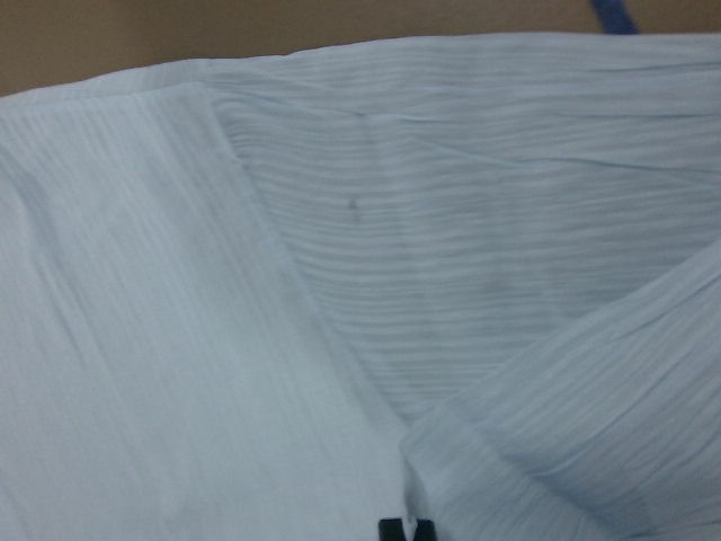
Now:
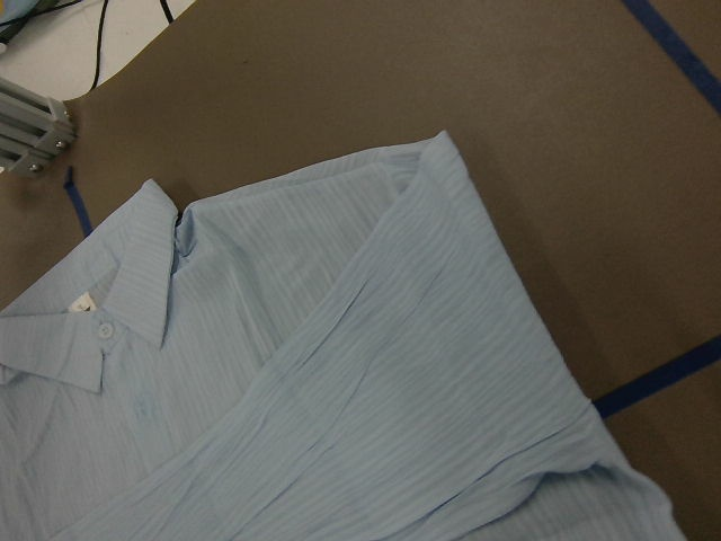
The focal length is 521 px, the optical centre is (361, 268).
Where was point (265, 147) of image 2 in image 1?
[65, 34]
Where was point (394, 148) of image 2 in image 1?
[226, 61]
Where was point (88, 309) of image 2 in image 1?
out of view
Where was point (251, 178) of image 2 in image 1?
[49, 78]
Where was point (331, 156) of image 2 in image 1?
[147, 60]
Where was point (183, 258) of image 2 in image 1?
out of view
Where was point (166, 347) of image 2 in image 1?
out of view
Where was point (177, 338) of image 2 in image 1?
out of view
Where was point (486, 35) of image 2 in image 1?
out of view
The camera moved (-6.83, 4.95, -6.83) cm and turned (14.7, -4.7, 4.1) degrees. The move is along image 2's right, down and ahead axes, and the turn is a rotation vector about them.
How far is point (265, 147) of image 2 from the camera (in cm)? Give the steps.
Match in image 1: (65, 34)
Lens distortion: small
With the camera's turn undone = (65, 34) rotated by (-14.7, 4.7, -4.1) degrees = (128, 204)
Shift in x = 128 - 265 = -137 px
Pixels from centre = 128 - 361 = -233 px
Depth = (focal length × move right - pixels from centre × move ahead) / shift = (521 × (-6.83) - (-233) × (-6.83)) / (-137) = (-3558.43 - 1591.39) / (-137) = -5149.82 / (-137) = 37.6 cm
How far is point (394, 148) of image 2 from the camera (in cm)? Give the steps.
Match in image 1: (226, 61)
Lens distortion: small
With the camera's turn undone = (226, 61) rotated by (-14.7, 4.7, -4.1) degrees = (269, 214)
Shift in x = 269 - 394 = -125 px
Pixels from centre = 269 - 361 = -92 px
Depth = (focal length × move right - pixels from centre × move ahead) / shift = (521 × (-6.83) - (-92) × (-6.83)) / (-125) = (-3558.43 - 628.36) / (-125) = -4186.79 / (-125) = 33.5 cm
